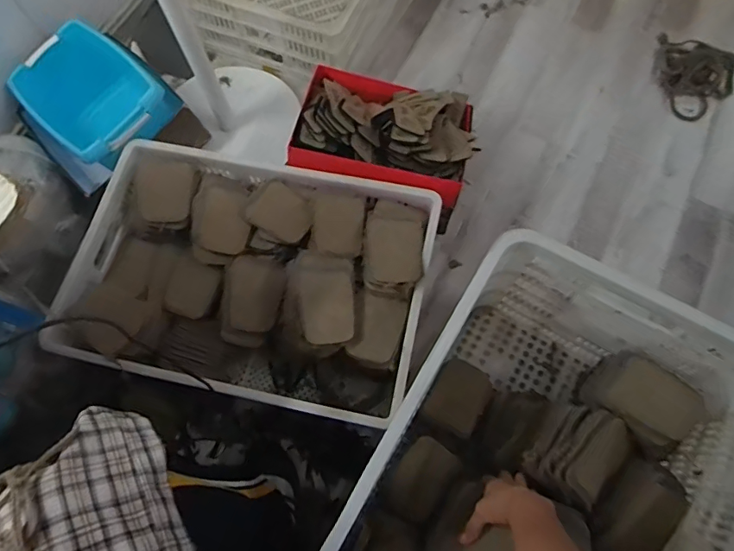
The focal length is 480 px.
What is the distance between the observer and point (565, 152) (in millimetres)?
1125

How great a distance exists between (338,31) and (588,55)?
2.136 ft

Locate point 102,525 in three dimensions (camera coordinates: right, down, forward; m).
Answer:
(-0.241, 0.228, 0.440)

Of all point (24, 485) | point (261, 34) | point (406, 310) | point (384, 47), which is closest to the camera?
point (24, 485)

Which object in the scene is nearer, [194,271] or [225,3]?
[194,271]

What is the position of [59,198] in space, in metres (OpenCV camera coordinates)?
(-0.623, -0.157, 0.979)

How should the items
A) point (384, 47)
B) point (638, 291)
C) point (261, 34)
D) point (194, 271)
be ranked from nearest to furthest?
point (638, 291), point (194, 271), point (261, 34), point (384, 47)

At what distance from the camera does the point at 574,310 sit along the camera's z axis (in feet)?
2.589

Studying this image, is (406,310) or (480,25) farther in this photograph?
(480,25)

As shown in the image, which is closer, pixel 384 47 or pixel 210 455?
pixel 210 455

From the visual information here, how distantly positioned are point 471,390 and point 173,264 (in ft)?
1.963

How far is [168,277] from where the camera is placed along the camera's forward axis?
908 mm

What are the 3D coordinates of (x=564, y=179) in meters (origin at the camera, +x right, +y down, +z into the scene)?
(0.444, -0.217, 1.088)

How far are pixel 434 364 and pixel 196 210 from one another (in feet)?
1.730

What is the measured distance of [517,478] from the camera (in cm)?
72.0

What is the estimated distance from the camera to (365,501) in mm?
573

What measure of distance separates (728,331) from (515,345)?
1.113 feet

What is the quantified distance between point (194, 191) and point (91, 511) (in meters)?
0.584

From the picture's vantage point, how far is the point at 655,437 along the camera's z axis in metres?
0.672

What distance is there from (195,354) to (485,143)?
78.5 cm

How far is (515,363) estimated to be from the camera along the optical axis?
940mm

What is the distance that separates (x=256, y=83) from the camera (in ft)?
3.900

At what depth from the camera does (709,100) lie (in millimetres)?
1154
